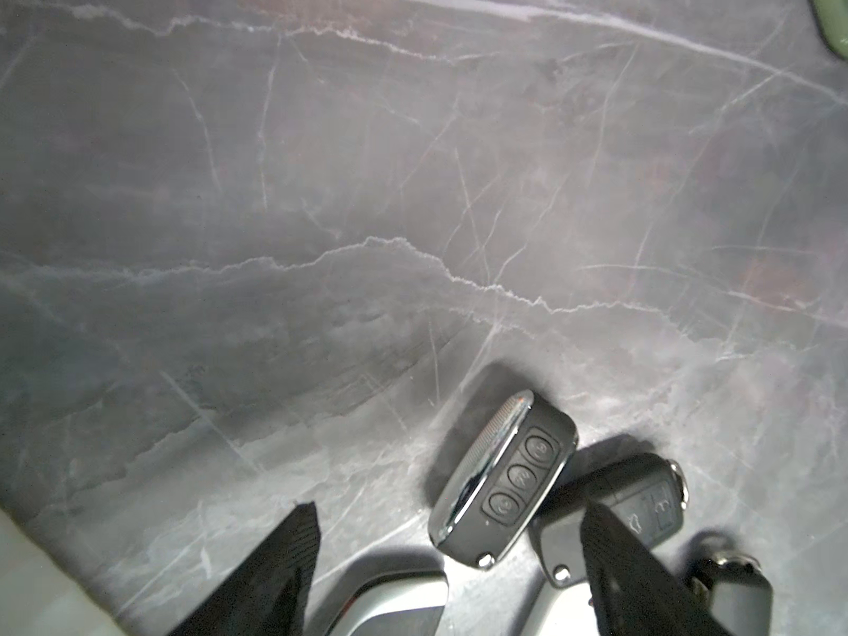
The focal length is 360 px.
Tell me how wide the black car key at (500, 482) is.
About 3.4 cm.

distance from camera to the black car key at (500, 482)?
I'd estimate 13.7 cm.

